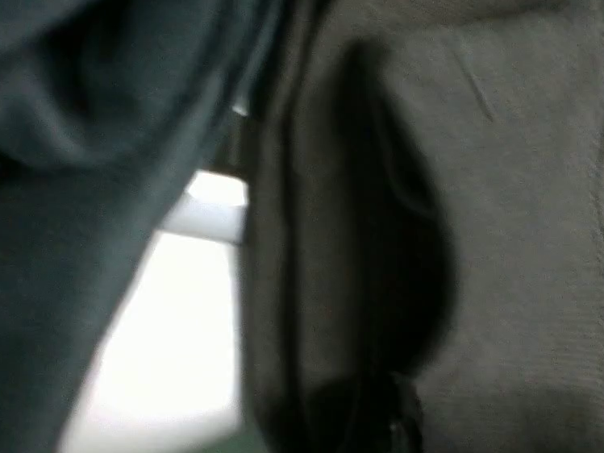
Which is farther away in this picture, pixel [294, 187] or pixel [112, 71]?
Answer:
Pixel [294, 187], it's more distant.
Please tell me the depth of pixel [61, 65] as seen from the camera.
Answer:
The camera is 105 millimetres from pixel [61, 65].
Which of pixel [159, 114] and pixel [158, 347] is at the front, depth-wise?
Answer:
The closer one is pixel [159, 114].
